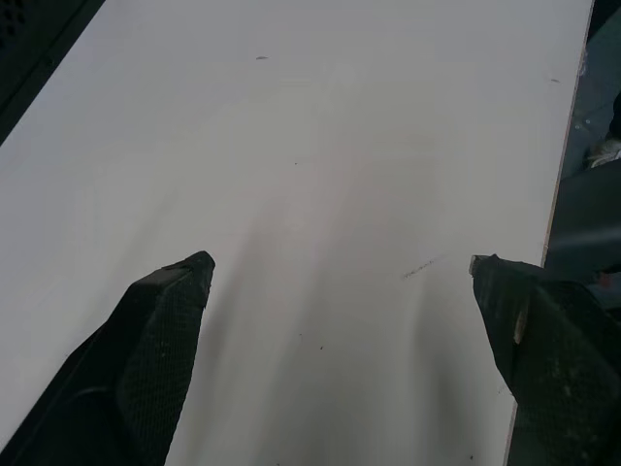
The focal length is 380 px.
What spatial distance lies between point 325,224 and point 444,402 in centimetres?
7.9

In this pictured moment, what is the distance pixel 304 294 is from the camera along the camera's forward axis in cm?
14.8

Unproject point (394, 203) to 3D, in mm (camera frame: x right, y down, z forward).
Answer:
(36, -13, 164)

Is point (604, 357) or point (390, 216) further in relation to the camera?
point (390, 216)

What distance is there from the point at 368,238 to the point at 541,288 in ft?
0.288

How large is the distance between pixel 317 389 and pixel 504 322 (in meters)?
0.071

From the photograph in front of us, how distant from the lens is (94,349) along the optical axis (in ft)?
0.199

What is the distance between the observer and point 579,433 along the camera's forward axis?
0.062 metres

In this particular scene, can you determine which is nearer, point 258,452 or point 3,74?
point 258,452

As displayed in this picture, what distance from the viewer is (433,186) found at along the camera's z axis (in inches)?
6.56

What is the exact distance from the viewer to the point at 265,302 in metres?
0.147

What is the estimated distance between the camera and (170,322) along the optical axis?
7.4 centimetres

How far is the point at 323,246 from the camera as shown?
15.5 cm

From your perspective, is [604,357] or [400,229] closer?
[604,357]

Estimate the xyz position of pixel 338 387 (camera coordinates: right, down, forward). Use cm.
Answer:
(0.9, 5.3, 13.1)

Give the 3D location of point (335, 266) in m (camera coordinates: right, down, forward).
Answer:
(0.010, 0.013, 0.153)

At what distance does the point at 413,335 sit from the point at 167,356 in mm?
92

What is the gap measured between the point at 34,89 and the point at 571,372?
0.273 m

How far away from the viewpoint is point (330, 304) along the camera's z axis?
0.146m

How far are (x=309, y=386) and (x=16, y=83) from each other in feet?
0.730

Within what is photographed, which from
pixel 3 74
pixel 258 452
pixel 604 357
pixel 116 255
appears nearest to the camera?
pixel 604 357

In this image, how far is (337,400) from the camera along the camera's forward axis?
5.08 inches

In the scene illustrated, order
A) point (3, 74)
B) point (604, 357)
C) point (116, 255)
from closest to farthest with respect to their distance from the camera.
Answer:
point (604, 357), point (116, 255), point (3, 74)
